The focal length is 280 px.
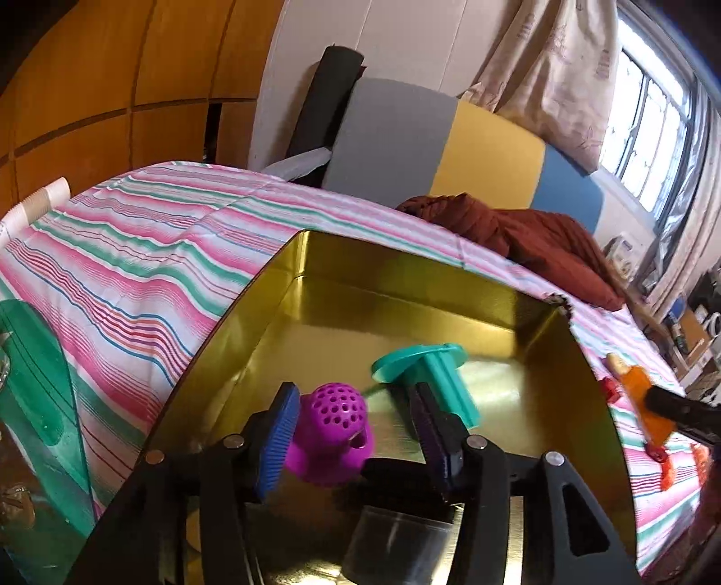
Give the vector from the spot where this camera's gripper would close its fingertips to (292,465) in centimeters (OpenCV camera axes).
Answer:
(-3.2, 4.3, -0.6)

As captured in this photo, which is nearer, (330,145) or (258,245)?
(258,245)

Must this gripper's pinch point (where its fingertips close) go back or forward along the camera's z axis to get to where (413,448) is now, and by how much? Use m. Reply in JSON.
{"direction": "forward", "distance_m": 0.026}

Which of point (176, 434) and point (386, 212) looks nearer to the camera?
point (176, 434)

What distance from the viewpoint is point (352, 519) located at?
0.384ft

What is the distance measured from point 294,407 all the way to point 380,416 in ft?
0.27

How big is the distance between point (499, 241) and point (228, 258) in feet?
1.50

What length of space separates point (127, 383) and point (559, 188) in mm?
1258

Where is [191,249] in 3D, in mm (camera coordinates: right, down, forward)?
(-164, -65, 239)

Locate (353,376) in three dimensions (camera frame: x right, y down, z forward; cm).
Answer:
(0.0, 4.3, 18.9)

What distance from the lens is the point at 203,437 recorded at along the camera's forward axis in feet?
0.41

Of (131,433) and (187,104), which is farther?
(187,104)

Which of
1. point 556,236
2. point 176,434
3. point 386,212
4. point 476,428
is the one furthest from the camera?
point 556,236

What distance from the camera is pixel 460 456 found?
0.07 m

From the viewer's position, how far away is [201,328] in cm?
18.8

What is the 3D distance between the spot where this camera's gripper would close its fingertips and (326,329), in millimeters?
92

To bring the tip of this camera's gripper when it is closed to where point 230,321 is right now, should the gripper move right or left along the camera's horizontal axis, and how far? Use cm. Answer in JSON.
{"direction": "left", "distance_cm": 7.1}

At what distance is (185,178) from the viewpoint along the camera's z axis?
0.42 metres

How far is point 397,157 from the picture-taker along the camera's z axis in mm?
843

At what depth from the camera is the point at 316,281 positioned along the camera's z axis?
25.8 centimetres

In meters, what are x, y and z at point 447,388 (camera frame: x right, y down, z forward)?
(0.058, 0.047, 0.163)

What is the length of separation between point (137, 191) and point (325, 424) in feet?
1.71

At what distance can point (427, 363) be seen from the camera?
176mm

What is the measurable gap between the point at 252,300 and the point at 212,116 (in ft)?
3.48

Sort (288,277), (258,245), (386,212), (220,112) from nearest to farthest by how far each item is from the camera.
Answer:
(288,277)
(258,245)
(386,212)
(220,112)

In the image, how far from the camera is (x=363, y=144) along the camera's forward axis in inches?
33.29

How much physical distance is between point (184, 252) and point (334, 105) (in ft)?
3.19
